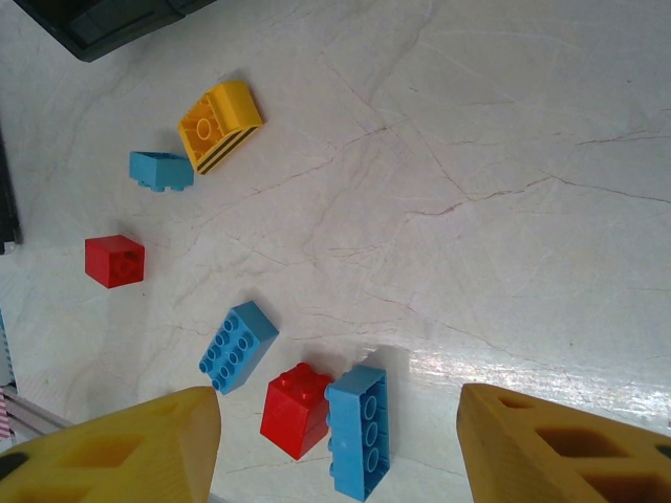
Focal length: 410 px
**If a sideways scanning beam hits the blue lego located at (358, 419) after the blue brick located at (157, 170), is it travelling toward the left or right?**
right

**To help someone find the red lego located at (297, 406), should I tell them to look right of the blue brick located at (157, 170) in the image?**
yes

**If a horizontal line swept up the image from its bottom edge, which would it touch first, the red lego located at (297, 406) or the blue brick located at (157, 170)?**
the red lego

